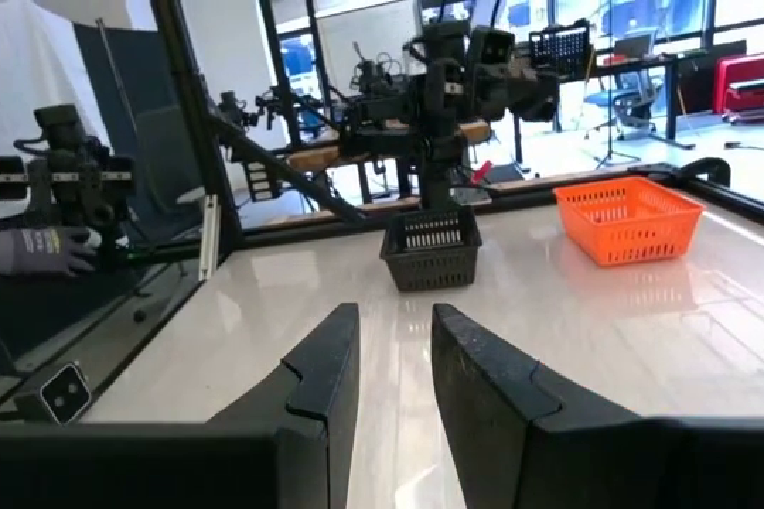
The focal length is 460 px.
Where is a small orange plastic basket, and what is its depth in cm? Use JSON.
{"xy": [628, 204], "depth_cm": 61.4}
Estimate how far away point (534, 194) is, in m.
0.81
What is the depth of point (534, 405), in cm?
6.3
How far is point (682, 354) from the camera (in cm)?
37.9
